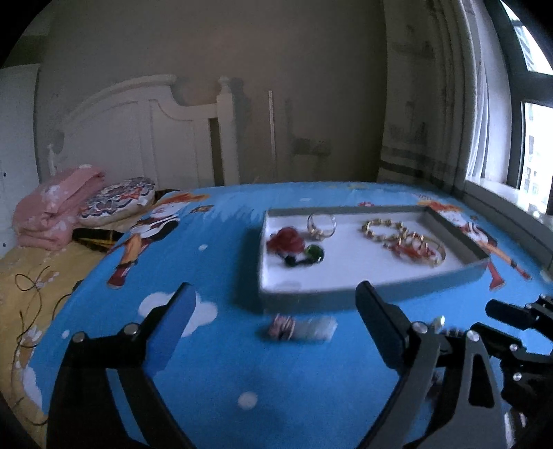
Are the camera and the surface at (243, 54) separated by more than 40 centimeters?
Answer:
yes
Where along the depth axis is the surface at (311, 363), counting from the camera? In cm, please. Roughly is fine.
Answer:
About 14 centimeters.
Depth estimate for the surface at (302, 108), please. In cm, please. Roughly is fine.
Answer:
87 centimeters, roughly.
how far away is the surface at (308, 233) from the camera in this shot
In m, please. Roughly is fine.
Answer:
Roughly 0.30 meters.
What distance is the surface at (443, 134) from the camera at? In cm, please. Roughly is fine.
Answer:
The depth is 49 centimeters.
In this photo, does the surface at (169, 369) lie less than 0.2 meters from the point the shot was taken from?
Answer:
yes
